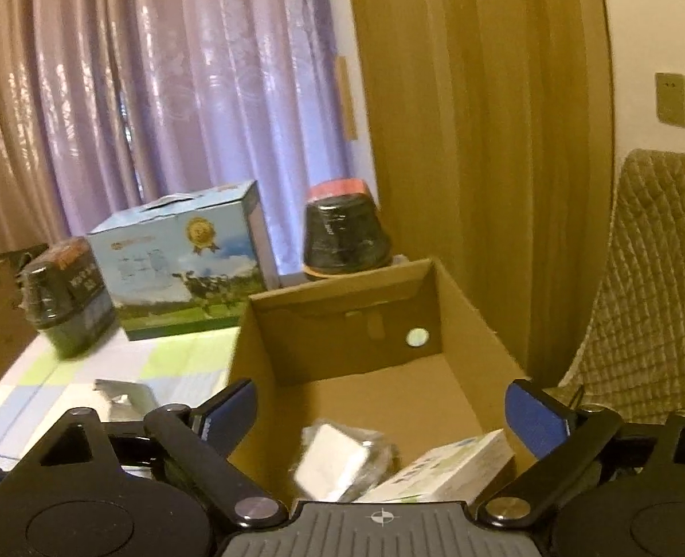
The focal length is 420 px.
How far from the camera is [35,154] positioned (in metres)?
1.33

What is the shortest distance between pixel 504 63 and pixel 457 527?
0.77 metres

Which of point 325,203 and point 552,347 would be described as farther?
point 552,347

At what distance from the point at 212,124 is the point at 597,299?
1.31m

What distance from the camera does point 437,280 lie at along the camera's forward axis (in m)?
0.46

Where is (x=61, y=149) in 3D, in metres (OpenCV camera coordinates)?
(-1.103, -0.499, 1.353)

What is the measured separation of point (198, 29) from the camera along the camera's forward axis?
4.133ft

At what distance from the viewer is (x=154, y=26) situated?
1.23 metres

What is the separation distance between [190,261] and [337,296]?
26.9cm

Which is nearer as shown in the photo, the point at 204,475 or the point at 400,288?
the point at 204,475

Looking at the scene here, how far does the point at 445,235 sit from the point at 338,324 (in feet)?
1.27

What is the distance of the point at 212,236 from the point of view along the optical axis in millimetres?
596

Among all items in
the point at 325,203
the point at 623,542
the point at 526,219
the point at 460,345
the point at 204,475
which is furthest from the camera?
the point at 526,219

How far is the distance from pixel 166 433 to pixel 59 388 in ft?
2.17

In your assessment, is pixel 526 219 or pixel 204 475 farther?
pixel 526 219

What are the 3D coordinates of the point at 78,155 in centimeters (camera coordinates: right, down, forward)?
(-101.7, -46.7, 137.2)

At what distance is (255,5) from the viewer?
1.23 meters

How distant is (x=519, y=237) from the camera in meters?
0.79

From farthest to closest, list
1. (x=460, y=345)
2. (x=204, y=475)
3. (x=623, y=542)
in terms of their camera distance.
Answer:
(x=460, y=345) > (x=204, y=475) > (x=623, y=542)

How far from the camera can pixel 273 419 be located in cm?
45.1

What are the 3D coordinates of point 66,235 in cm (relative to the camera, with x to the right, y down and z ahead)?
(-112.2, -17.6, 147.6)

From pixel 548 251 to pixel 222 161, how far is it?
1.13m

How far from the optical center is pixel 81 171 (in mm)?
1396
